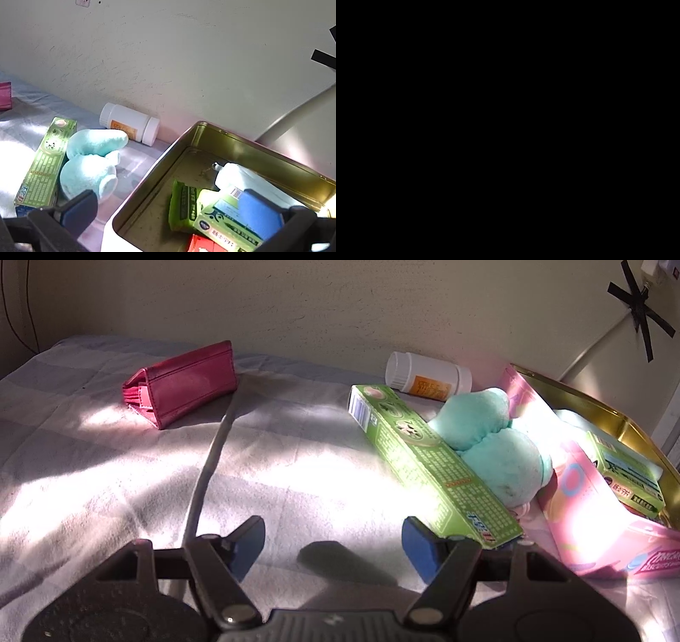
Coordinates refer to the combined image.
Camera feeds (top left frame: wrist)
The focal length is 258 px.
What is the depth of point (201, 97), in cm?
43.7
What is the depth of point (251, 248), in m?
0.245
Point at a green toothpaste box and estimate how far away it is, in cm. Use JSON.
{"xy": [47, 161], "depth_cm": 29.7}
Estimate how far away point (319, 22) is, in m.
0.325
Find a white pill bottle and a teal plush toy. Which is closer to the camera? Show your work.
White pill bottle: at (131, 123), depth: about 44.0 cm
Teal plush toy: at (92, 161), depth: about 28.3 cm
Compare the depths: 28.3 < 44.0
Closer: teal plush toy
